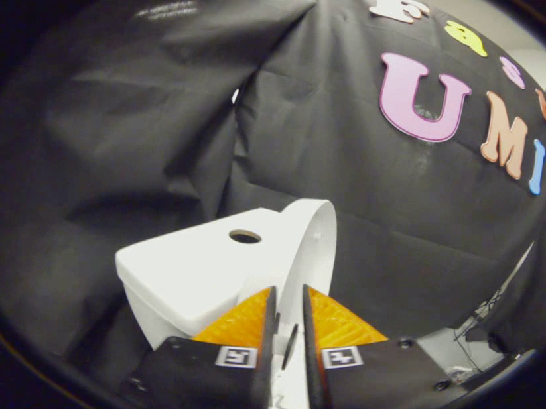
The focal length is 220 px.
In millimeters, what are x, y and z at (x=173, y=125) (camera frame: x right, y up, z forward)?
(-174, 153, 323)

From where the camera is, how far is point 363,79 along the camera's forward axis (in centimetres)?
50.8

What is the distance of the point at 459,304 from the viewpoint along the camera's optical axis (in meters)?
0.587

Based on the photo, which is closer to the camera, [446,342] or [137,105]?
[137,105]

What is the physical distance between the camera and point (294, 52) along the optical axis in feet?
1.653

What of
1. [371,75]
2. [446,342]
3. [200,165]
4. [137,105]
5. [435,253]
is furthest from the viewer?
[446,342]

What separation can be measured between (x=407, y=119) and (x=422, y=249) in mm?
472

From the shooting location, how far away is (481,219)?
1.639 feet

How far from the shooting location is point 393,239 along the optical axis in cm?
58.2

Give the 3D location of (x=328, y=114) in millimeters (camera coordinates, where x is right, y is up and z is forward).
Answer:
(151, 294, 552)

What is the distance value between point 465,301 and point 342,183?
86.7 centimetres

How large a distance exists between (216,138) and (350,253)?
0.526m

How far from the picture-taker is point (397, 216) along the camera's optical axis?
1.860ft

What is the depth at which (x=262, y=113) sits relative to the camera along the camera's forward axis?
0.547 metres

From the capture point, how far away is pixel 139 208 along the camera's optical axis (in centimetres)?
31.4

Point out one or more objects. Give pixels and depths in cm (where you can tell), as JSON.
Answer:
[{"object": "toilet lid", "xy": [313, 250]}, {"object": "tank", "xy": [198, 270]}, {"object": "black cloth wall", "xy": [131, 124], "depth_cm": 25.1}]

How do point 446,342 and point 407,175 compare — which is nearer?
point 407,175

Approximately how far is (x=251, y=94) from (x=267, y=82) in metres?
0.066
